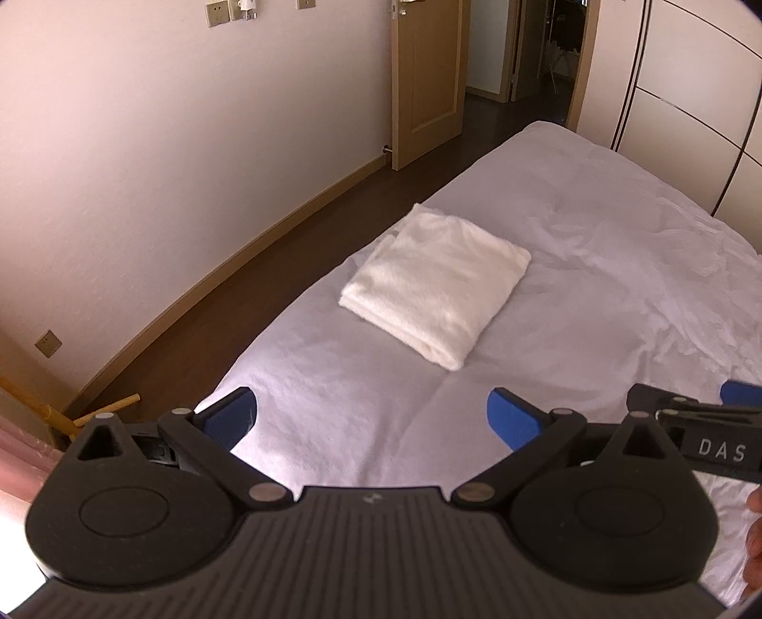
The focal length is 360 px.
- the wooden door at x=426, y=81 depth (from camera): 156 cm
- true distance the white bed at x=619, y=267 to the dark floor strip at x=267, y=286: 118 cm
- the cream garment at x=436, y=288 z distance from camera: 53 cm
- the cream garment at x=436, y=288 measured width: 23 cm
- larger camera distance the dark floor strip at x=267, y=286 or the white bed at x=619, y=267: The dark floor strip
